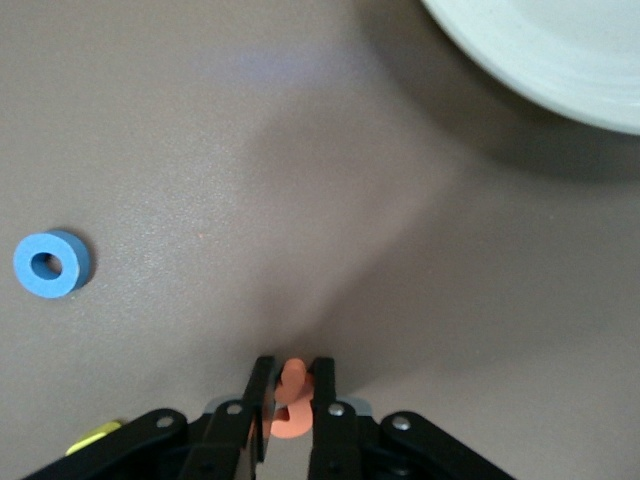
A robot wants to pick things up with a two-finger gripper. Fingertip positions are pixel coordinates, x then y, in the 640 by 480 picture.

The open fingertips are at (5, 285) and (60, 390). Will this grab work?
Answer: No

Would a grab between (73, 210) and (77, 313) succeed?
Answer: Yes

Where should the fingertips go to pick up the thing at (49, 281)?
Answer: [[30, 203], [82, 318]]

